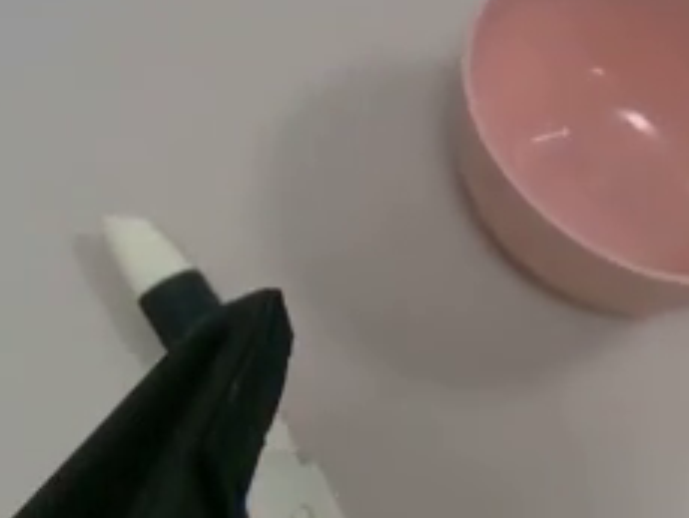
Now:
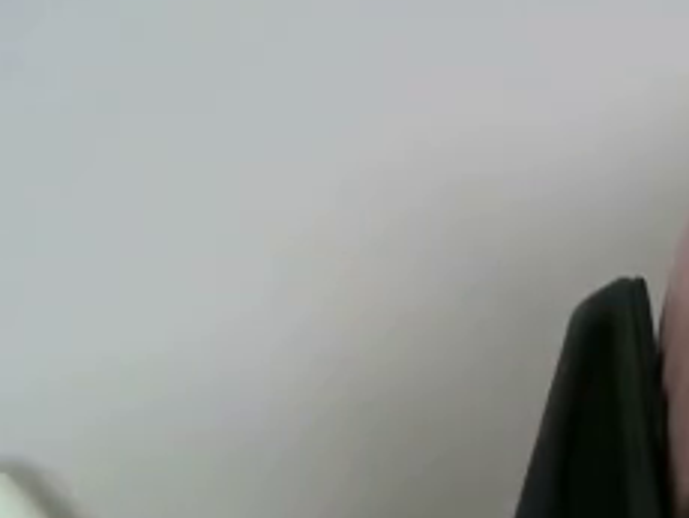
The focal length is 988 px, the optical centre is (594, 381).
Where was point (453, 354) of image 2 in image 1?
[412, 196]
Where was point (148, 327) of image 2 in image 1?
[225, 160]
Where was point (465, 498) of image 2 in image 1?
[419, 276]
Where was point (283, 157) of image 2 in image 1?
[305, 69]
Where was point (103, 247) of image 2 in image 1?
[195, 110]
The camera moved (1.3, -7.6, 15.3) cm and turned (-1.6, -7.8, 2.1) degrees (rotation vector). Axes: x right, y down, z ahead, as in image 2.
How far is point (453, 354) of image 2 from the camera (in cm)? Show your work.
Same point in image 1: (412, 196)
Lens distortion: small
Corrected for the turn = (412, 196) rotated by (1.6, 7.8, -2.1) degrees = (541, 175)
Shift in y = 175 − 354 = -179 px
Pixels from centre = 175 − 381 = -206 px
Depth = (focal length × move down − pixels from centre × move ahead) ÷ shift = (988 × (-7.6) − (-206) × 15.3) ÷ (-179) = (-7508.8 − (-3151.8)) ÷ (-179) = -4357 ÷ (-179) = 24.3 cm
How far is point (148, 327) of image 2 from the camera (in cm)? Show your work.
Same point in image 1: (225, 160)
Lens distortion: small
Corrected for the turn = (225, 160) rotated by (1.6, 7.8, -2.1) degrees = (362, 151)
Shift in x = 362 − 148 = 214 px
Pixels from centre = 362 − 594 = -232 px
Depth = (focal length × move right − pixels from centre × move ahead) ÷ shift = (988 × 1.3 − (-232) × 15.3) ÷ 214 = (1284.4 − (-3549.6)) ÷ 214 = 4834 ÷ 214 = 22.6 cm
